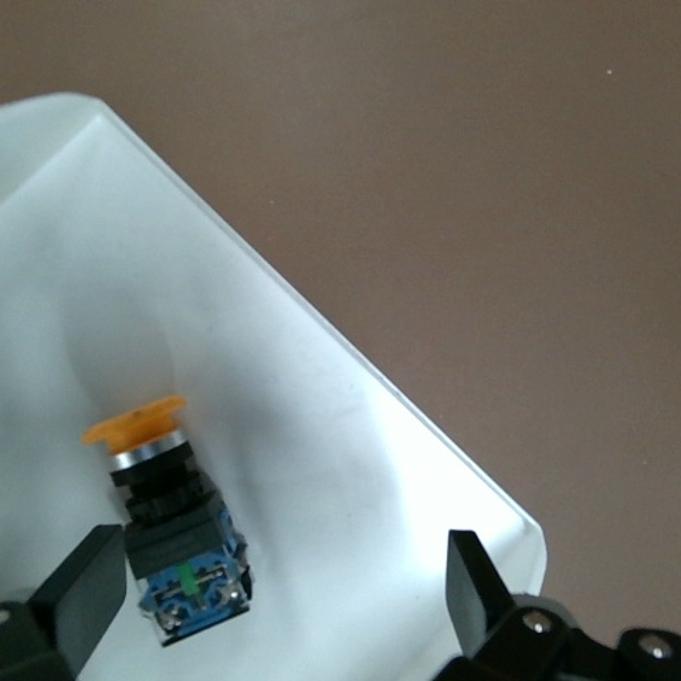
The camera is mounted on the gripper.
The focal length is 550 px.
axial distance tip to the button @ (x=161, y=525): 2.8 cm
the button @ (x=161, y=525) horizontal offset from tool tip: 4.7 cm left
